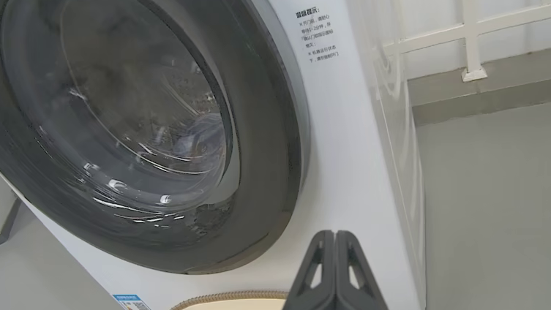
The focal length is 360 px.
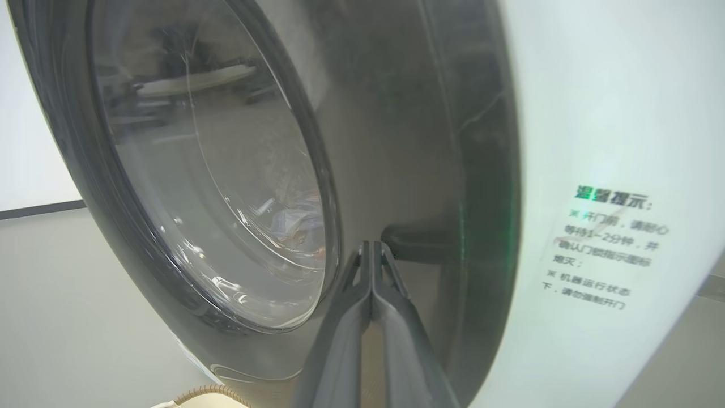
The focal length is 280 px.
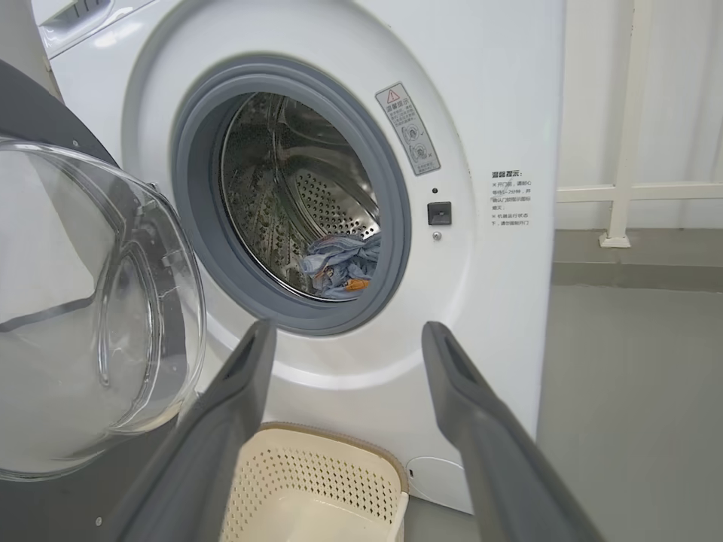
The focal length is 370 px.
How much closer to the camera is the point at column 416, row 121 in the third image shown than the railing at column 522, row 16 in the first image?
62.4 cm
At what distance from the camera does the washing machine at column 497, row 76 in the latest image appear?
approximately 27.2 cm
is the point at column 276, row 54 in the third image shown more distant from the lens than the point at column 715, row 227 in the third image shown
no
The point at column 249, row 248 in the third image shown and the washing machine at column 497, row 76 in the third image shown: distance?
approximately 41.5 cm
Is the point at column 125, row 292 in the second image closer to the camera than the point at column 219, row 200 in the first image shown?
no
